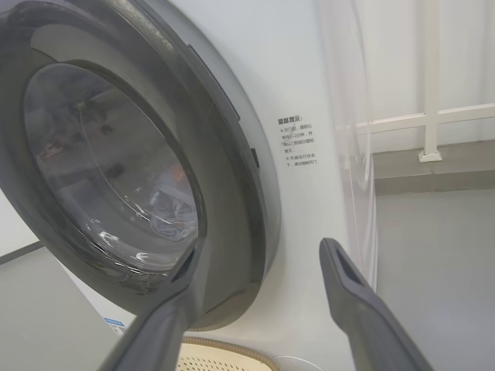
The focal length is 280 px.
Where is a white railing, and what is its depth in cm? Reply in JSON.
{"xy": [385, 125], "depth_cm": 108.2}
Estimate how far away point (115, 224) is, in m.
0.51
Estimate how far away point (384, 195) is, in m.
1.08
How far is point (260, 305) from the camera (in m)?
0.42
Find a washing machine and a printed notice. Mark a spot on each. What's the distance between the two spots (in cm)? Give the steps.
Washing machine: pixel (150, 108), depth: about 24.7 cm
Printed notice: pixel (295, 129), depth: about 25.3 cm
Gap across the image: about 13.3 cm
Depth gap = 25.3 - 24.7 = 0.6 cm
Total distance = sqrt(gap across the image^2 + depth gap^2) = sqrt(13.3^2 + 0.6^2) = 13.3 cm
